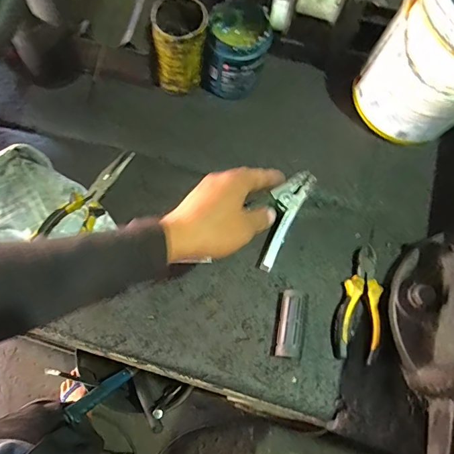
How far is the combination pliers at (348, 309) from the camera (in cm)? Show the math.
Edge pixels: (355, 250), (345, 359)
Physical size across the line of sight ≈ 14.4 cm
Size in pixels = sqrt((355 - 345)^2 + (359 - 250)^2) = 109 px
Focal length ≈ 380 px
Distance = focal length * physical size / size in pixels = 380 * 14.4 / 109 = 50.2 cm
